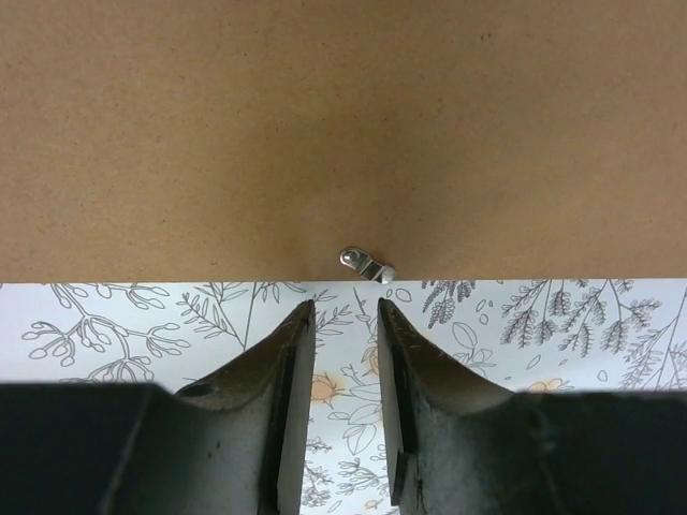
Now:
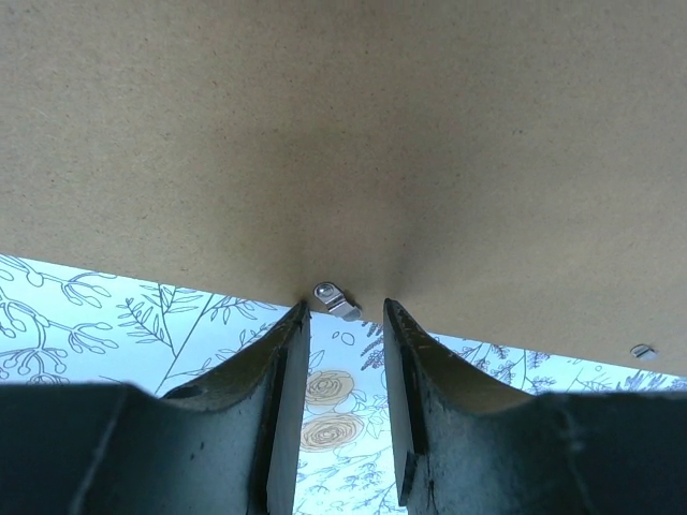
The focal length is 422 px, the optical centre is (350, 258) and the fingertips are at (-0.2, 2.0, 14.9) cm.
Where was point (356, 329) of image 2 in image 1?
[408, 284]
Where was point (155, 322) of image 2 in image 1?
[214, 313]
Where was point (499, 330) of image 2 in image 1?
[554, 262]
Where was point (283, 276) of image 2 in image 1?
[305, 250]
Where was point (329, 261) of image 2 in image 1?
[343, 224]
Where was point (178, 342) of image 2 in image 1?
[241, 330]
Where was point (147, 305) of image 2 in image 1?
[202, 297]
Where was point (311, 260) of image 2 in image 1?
[326, 226]
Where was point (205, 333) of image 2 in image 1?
[262, 315]
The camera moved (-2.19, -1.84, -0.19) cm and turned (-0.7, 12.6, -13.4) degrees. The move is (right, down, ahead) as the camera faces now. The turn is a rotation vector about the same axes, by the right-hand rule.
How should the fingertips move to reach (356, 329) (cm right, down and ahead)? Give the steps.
Match in image 1: (408, 284)
Lens distortion: small
With the camera's turn undone = (408, 284) rotated by (0.7, -12.6, 13.4) degrees = (309, 281)
Parallax in y = 281 - 329 = -48 px
Pixels from centre = 281 - 258 = 23 px
Depth = (focal length · move down - pixels from centre · move ahead) / parallax = (422 · (-1.84) - 23 · (-0.19)) / (-48) = (-776.48 - (-4.37)) / (-48) = -772.11 / (-48) = 16.1 cm
Right of the camera = (x - centre x) · depth / focal length = (356 - 350) · 16.1 / 422 = 0.2 cm
Down from the camera = (y - centre y) · depth / focal length = (329 - 258) · 16.1 / 422 = 2.7 cm
From the fingertips = (right, down, depth) - fingertips = (0.2, 2.7, 16.1) - (-0.2, 2.0, 14.9) = (0.4, 0.7, 1.2) cm
Is that point where the fingertips would close? maybe
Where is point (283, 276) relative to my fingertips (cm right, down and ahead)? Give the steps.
Match in image 1: (305, 250)
Lens distortion: small
With the camera's turn undone = (305, 250) rotated by (0.7, -12.6, 13.4) degrees = (212, 222)
Parallax in x = 212 - 283 = -71 px
Pixels from centre = 212 - 350 = -138 px
Depth = (focal length · move right - pixels from centre · move ahead) / parallax = (422 · (-2.19) - (-138) · (-0.19)) / (-71) = (-924.18 - 26.22) / (-71) = -950.4 / (-71) = 13.4 cm
Right of the camera = (x - centre x) · depth / focal length = (283 - 350) · 13.4 / 422 = -2.1 cm
Down from the camera = (y - centre y) · depth / focal length = (276 - 258) · 13.4 / 422 = 0.6 cm
From the fingertips = (right, down, depth) - fingertips = (-2.1, 0.6, 13.4) - (-0.2, 2.0, 14.9) = (-1.9, -1.4, -1.5) cm
Is that point where the fingertips would close? no
